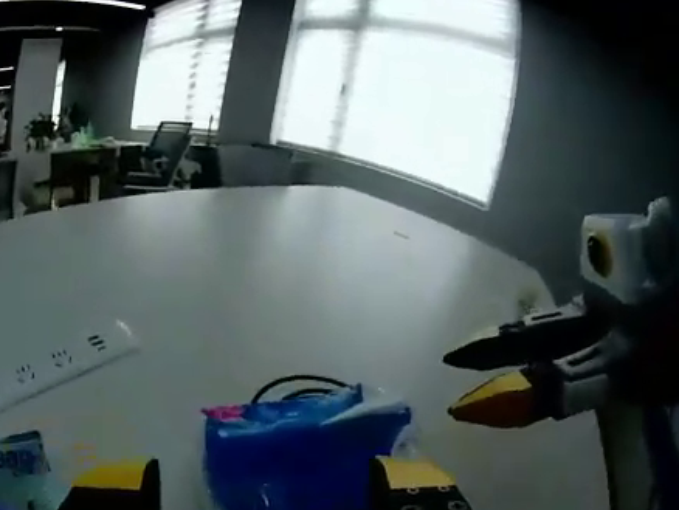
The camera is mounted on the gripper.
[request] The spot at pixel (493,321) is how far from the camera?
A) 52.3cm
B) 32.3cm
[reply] A
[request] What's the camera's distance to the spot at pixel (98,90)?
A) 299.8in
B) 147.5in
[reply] B
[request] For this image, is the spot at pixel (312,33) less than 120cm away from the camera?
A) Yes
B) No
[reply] B
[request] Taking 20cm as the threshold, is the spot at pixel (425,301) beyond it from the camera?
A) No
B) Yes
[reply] B
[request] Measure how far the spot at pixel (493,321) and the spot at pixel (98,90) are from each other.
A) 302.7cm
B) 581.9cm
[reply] B
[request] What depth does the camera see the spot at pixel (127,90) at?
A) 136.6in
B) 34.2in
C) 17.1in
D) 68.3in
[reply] A
